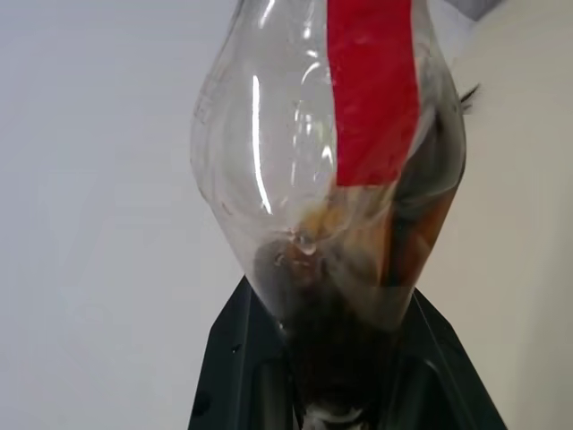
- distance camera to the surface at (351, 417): 65 millimeters
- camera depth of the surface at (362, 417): 66 millimeters
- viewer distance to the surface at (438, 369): 61 millimeters
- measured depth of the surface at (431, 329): 70 millimeters
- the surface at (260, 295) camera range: 66 millimeters
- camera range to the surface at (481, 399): 56 millimeters
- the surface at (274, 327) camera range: 63 millimeters
